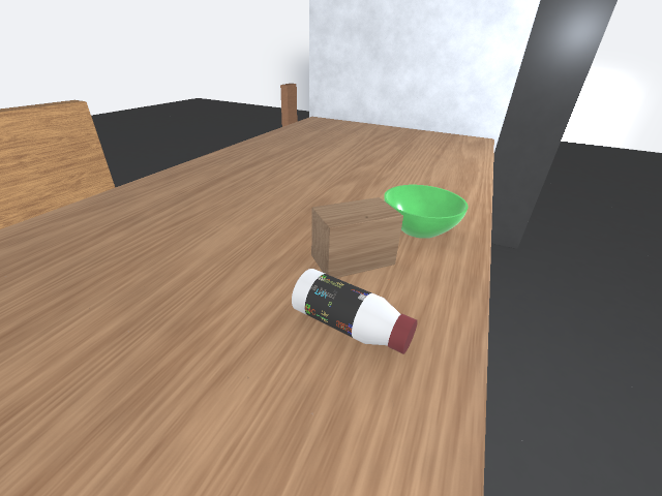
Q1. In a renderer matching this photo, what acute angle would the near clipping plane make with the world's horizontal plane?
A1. 58 deg

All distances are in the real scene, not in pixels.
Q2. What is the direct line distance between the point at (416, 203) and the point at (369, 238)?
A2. 17.6cm

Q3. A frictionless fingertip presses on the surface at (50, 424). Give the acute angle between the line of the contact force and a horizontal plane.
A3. 90 deg

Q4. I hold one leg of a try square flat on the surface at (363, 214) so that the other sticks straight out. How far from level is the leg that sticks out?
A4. 90 deg

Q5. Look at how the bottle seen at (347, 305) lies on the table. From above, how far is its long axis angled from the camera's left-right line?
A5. 33 deg

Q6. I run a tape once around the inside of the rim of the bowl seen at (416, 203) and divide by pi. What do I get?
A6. 10.6cm

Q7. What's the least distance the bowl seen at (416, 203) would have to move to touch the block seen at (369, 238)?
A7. 2.7cm

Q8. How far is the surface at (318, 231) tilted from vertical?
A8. 0 deg

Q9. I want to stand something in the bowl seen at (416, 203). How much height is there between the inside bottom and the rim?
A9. 4.4cm

